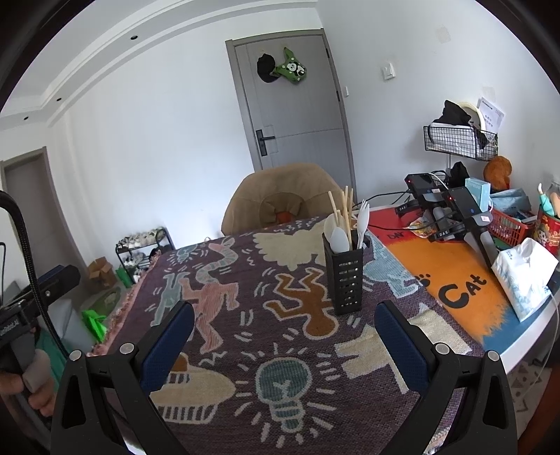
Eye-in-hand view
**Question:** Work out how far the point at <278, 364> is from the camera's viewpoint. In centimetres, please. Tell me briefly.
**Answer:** The distance from the camera to the point at <278, 364> is 27.4 centimetres.

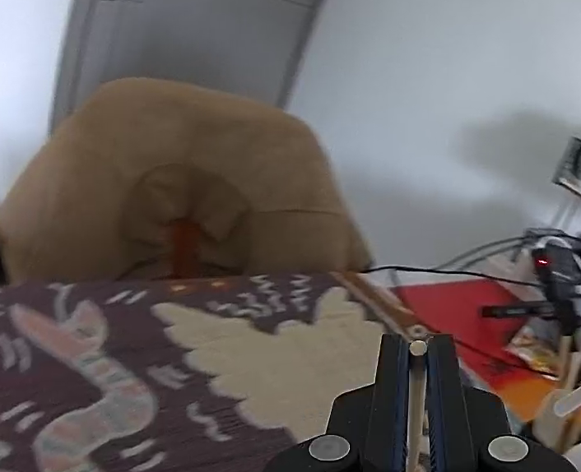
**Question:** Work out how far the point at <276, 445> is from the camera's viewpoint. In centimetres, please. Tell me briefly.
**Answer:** The distance from the camera to the point at <276, 445> is 41.9 centimetres.

